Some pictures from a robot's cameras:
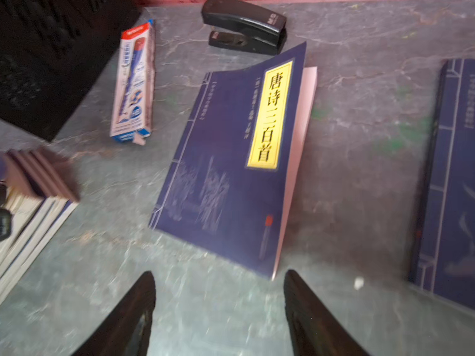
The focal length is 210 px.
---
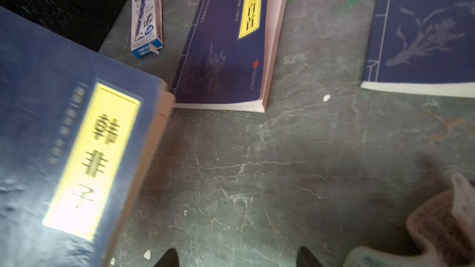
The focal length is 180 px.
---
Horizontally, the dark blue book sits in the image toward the right.
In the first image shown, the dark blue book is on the right.
